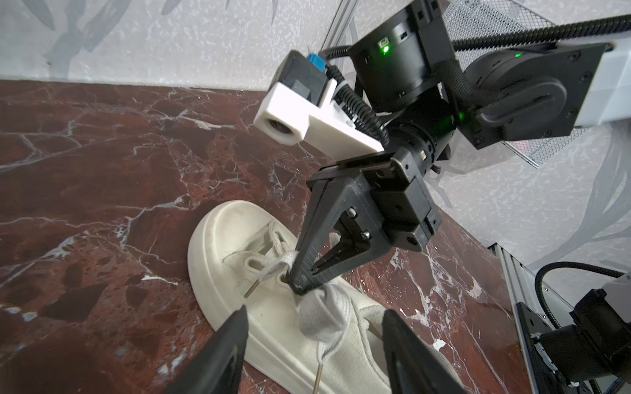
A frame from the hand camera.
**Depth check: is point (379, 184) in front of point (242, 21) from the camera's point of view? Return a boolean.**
True

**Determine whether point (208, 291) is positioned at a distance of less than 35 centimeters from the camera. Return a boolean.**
True

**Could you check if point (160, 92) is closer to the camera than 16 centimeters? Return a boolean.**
False

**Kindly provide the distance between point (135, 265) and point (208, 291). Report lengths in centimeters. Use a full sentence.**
Between point (135, 265) and point (208, 291), the distance is 7.1 centimeters.

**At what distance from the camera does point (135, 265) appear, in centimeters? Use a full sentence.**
Point (135, 265) sits 18.9 centimeters from the camera.

